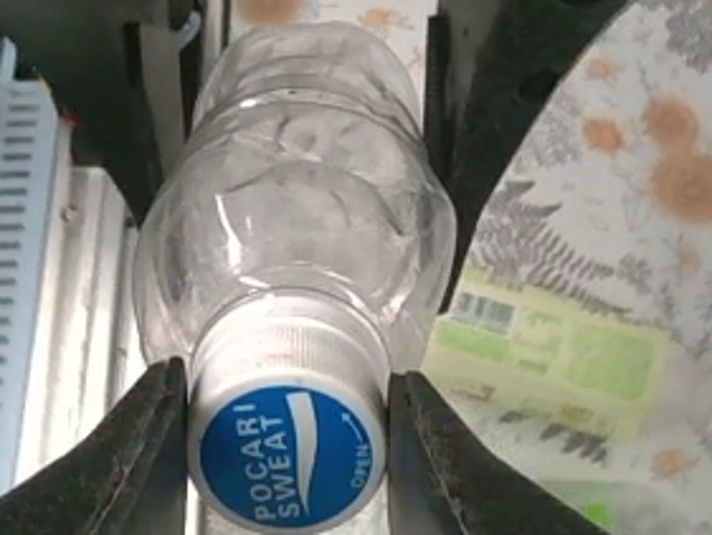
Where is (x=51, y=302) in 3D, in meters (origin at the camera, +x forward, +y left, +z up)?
(0.511, 0.158, -0.018)

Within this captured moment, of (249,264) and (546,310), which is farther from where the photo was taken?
(546,310)

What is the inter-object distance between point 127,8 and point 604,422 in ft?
1.104

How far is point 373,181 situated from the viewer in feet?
0.597

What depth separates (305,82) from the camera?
193mm

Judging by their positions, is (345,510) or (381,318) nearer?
(345,510)

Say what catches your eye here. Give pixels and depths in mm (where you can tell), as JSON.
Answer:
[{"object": "clear bottle", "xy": [287, 229]}, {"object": "blue-topped cap", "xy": [287, 450]}, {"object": "pale yellow-green label", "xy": [551, 356], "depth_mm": 439}]

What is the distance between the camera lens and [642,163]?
0.551 m

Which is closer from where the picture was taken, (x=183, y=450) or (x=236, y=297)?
(x=183, y=450)

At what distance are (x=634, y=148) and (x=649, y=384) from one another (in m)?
0.169

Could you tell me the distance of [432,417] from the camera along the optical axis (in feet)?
0.417

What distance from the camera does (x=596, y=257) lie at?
526 millimetres

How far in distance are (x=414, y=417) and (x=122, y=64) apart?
0.089m

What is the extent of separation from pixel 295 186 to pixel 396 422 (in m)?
0.055

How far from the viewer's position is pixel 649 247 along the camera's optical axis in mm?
530

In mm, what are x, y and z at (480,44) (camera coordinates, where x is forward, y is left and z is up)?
(183, -22, 41)

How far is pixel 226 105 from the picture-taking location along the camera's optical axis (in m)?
0.190

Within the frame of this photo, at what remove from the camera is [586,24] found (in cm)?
16.7
